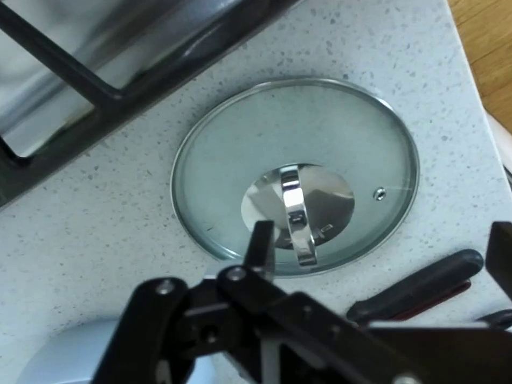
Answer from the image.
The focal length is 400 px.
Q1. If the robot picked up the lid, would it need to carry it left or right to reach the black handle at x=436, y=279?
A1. right

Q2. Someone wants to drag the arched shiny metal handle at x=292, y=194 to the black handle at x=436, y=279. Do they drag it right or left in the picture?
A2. right

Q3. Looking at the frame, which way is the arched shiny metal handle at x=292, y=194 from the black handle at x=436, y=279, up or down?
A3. up

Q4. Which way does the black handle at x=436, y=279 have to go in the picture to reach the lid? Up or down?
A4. up

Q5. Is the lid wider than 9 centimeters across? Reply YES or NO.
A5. YES

